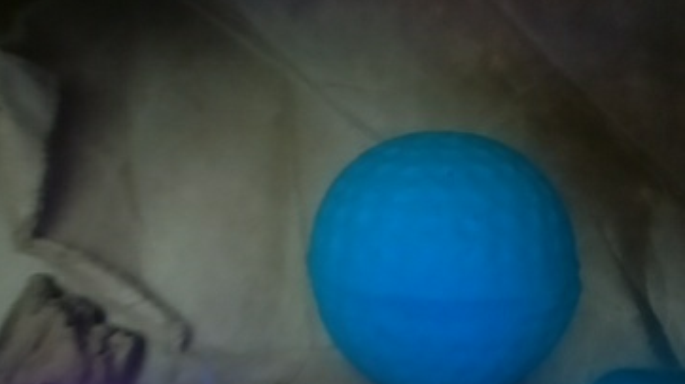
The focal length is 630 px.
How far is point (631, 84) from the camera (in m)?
0.089
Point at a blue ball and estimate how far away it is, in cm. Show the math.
Position in the image: (441, 239)
Edge pixels: (315, 291), (574, 239)
Span in pixels = sqrt((574 - 315)^2 + (291 - 239)^2) = 264 px
Actual span ≈ 3.8 cm
Depth = focal length * actual span / span in pixels = 630 * 3.8 / 264 = 9.1 cm
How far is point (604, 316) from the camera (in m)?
0.111
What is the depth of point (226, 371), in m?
0.106
